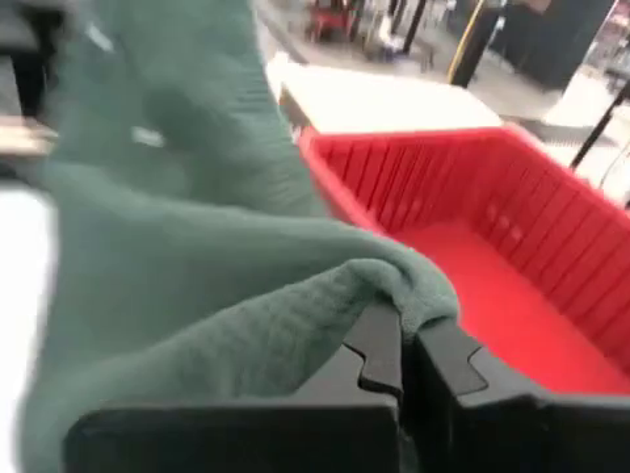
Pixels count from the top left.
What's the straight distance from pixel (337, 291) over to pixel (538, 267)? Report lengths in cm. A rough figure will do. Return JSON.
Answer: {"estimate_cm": 68}
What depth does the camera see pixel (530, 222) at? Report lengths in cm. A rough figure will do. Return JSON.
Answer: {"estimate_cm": 68}
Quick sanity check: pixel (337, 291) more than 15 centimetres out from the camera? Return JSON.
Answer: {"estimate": false}
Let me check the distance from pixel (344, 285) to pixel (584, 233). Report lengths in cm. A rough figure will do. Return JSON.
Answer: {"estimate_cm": 64}
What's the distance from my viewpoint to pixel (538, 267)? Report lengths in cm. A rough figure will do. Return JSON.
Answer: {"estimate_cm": 68}
